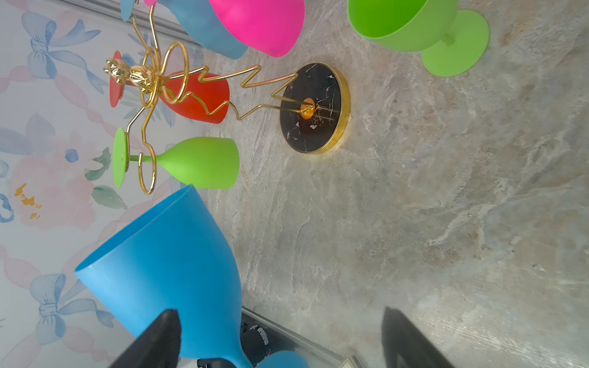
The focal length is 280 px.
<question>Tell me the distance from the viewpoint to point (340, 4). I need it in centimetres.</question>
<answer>46.6 cm</answer>
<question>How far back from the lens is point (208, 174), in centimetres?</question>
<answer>41.8 cm</answer>
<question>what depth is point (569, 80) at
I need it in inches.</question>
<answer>11.1 in</answer>
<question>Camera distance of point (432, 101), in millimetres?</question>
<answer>371 mm</answer>
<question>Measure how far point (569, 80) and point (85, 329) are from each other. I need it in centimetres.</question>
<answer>94.9 cm</answer>
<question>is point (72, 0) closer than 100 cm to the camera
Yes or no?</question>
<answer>yes</answer>
